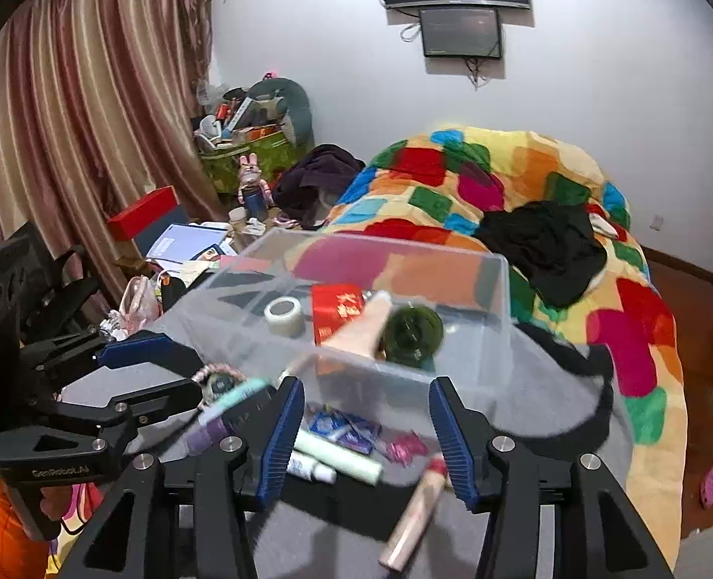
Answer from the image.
**Question:** Point to the blue packet.
**Answer:** (x=342, y=429)

